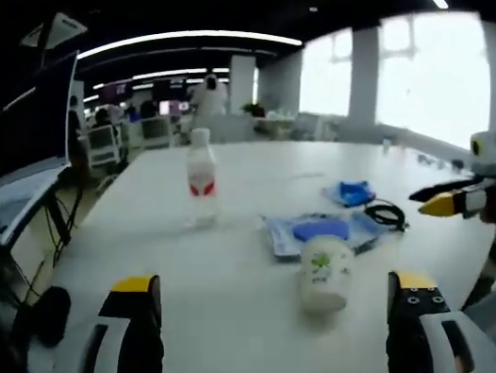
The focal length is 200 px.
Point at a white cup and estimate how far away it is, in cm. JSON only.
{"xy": [325, 255], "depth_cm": 22.0}
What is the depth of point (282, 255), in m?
0.285
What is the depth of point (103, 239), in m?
0.284
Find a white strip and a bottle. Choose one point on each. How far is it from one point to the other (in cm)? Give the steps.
White strip: pixel (207, 33), depth: about 293.5 cm
Bottle: pixel (202, 161), depth: about 32.4 cm
Difference in the image plane: about 325.4 cm
Depth difference = 293.5 - 32.4 = 261.1 cm
Distance = sqrt(difference in the image plane^2 + depth difference^2) = sqrt(325.4^2 + 261.1^2) = 417.2 cm
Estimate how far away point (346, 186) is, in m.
0.497
